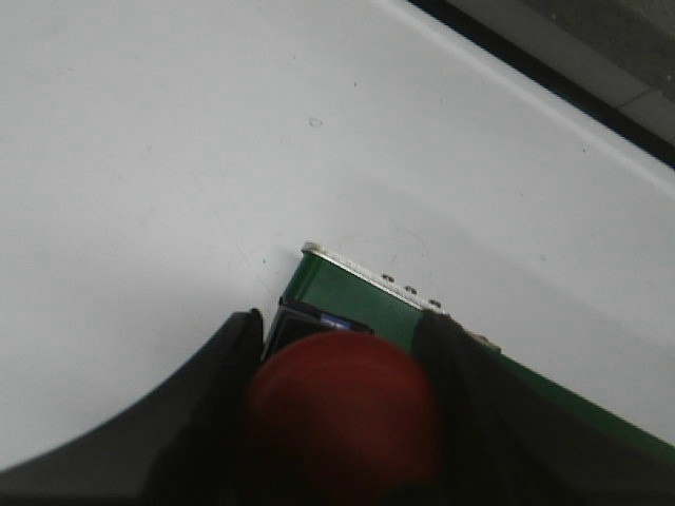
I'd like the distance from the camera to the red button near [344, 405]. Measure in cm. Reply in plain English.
The z-distance from the camera to the red button near [344, 405] is 9.6 centimetres.
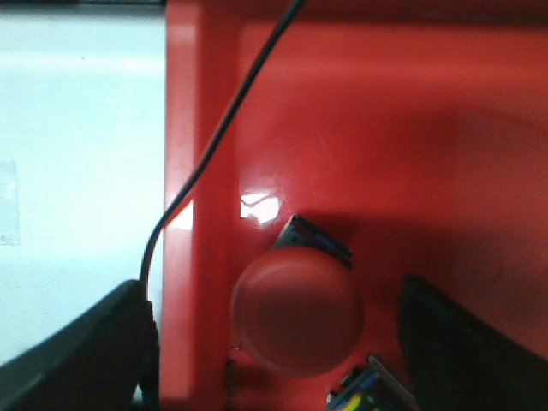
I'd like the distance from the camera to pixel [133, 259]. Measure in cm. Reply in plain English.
The z-distance from the camera to pixel [133, 259] is 19.9 centimetres.
